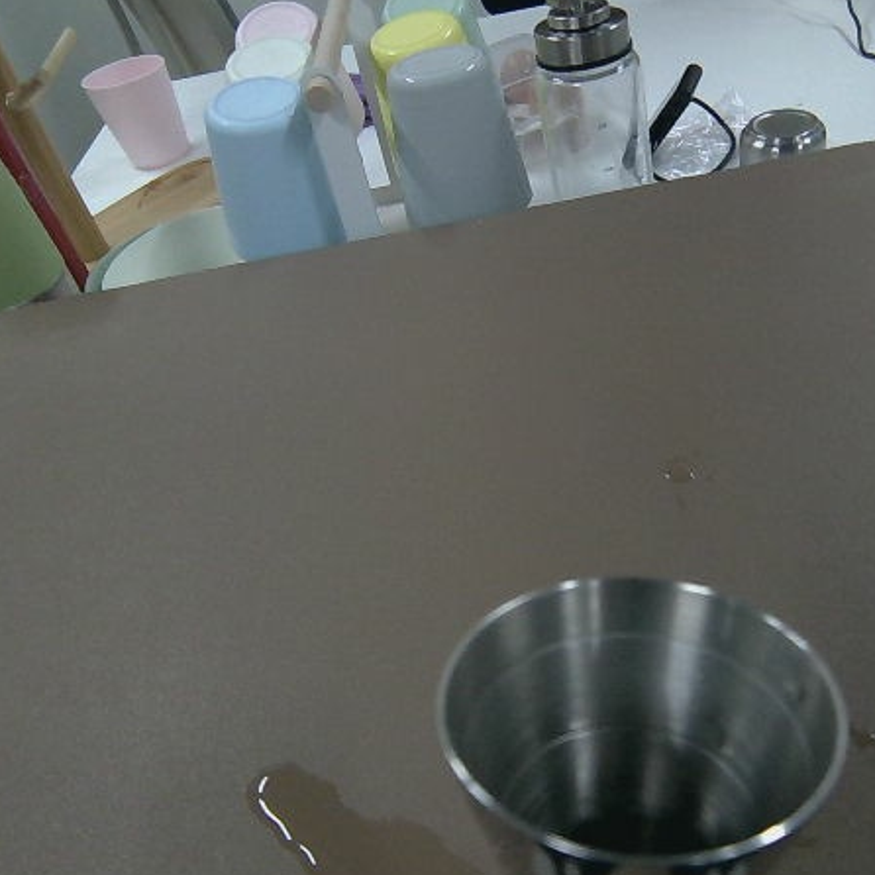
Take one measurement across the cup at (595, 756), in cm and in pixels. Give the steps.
True span: about 7.8 cm
Edges: (446, 756), (844, 756)
Apparent span = 844 - 446 = 398 px
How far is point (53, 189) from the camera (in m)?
0.67
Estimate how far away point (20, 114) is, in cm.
63.4
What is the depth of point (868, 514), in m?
0.29
